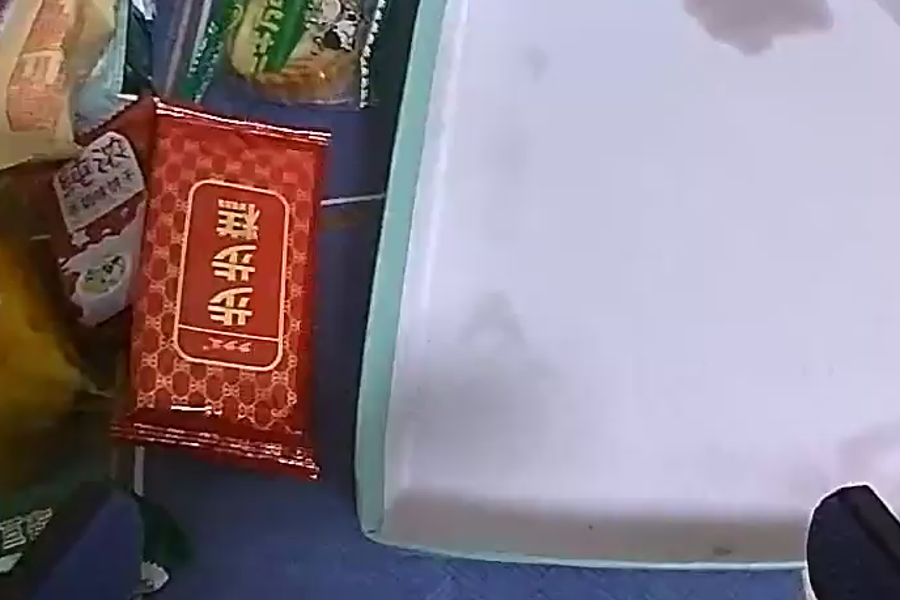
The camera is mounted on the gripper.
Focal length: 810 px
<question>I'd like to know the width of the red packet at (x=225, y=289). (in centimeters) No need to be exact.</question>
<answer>Width-wise, the red packet at (x=225, y=289) comes in at 5 cm.</answer>
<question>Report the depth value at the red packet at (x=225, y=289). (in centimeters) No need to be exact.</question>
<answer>The red packet at (x=225, y=289) is at a depth of 23 cm.</answer>
